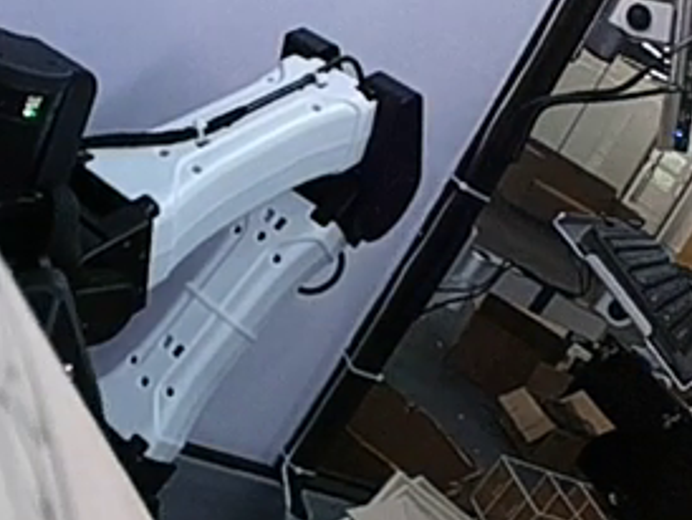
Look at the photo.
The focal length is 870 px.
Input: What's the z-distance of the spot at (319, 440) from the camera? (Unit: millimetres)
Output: 872 millimetres
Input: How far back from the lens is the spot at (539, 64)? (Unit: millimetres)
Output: 747 millimetres
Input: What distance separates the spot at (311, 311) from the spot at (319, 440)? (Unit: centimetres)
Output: 14.7 centimetres
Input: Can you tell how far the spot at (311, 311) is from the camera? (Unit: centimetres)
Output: 81.5 centimetres
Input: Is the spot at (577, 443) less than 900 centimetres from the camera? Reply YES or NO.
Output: YES
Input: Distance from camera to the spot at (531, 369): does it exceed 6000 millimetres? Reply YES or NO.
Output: NO
